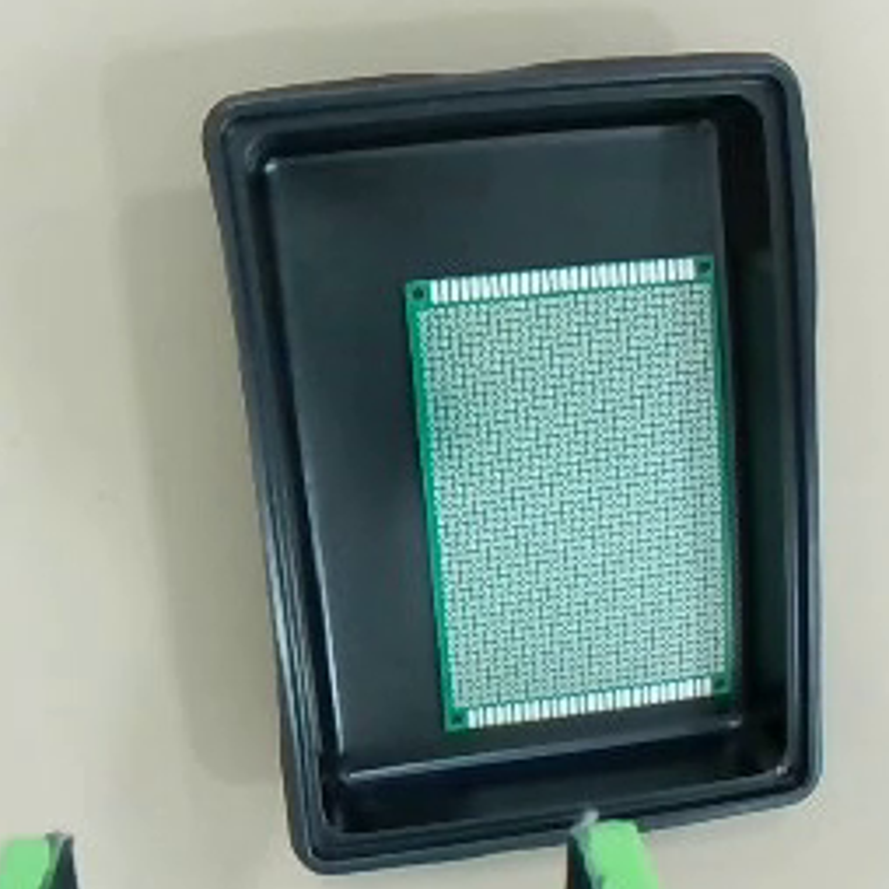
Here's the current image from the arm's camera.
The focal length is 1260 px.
What depth would a depth sensor at the camera report for the flat BCB near (x=572, y=498)? No need to be exact.

32 centimetres

In the real world, how wide is the flat BCB near (x=572, y=498)? No need to be exact.

8 centimetres

I'd like the real length of the flat BCB near (x=572, y=498), please. No need to be exact.

12 centimetres

